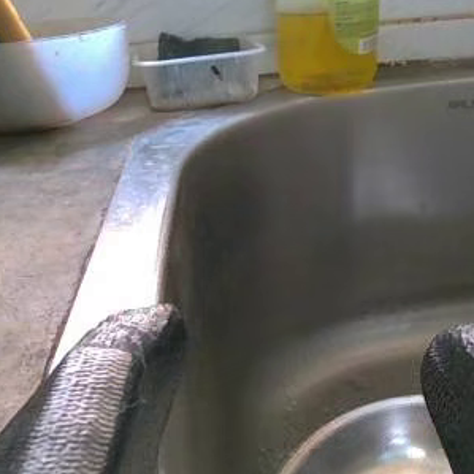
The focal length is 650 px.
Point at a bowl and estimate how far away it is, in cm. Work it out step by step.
Position in the image: (38, 84)
Endpoints: (18, 42), (27, 130)
Apparent size = sqrt((27 - 18)^2 + (130 - 42)^2) = 88 px
Physical size ≈ 5.3 cm
Distance = focal length * physical size / apparent size = 650 * 5.3 / 88 = 39.1 cm
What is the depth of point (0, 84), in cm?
37.1
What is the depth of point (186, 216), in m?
0.305
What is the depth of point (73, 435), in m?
0.065
